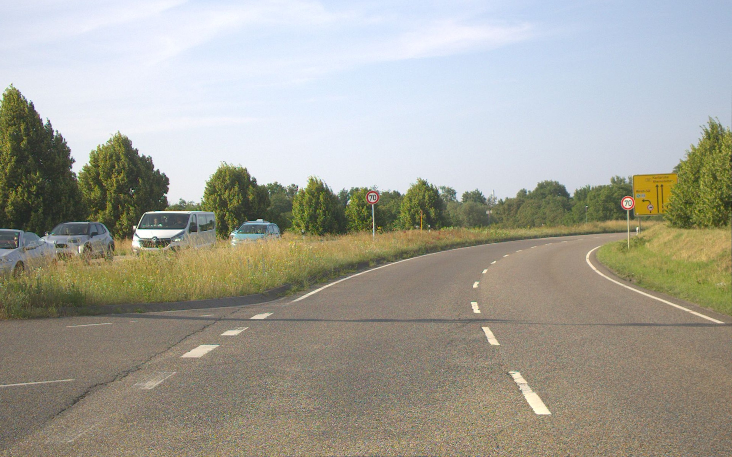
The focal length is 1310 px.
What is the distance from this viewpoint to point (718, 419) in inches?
408

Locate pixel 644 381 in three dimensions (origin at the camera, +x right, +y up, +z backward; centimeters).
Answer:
(278, -155, -1293)

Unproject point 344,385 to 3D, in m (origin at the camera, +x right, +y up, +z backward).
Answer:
(-0.18, -1.54, -12.48)

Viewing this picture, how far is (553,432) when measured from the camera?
9624mm

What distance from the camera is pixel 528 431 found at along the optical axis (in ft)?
32.2

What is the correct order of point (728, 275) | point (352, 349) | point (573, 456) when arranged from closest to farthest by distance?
point (573, 456), point (352, 349), point (728, 275)

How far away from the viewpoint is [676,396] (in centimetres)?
1186

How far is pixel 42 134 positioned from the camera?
247ft

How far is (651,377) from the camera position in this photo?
523 inches

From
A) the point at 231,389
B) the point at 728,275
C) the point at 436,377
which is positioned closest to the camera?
the point at 231,389

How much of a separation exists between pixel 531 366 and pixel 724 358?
2.53 metres

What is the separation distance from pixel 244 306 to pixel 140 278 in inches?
75.7

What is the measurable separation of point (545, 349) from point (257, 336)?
398cm

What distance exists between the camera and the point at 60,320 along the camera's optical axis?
1980cm

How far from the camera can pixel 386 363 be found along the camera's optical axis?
14.3 metres

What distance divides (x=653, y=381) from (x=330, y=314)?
9.55 m

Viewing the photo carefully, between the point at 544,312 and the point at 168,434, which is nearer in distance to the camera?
the point at 168,434

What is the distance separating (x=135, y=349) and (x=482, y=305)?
9865 millimetres

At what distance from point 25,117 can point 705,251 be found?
4718 cm

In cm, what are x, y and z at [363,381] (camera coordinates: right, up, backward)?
(0, -154, -1282)

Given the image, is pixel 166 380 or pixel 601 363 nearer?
pixel 166 380

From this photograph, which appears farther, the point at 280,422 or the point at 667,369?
the point at 667,369

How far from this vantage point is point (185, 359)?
14806 mm
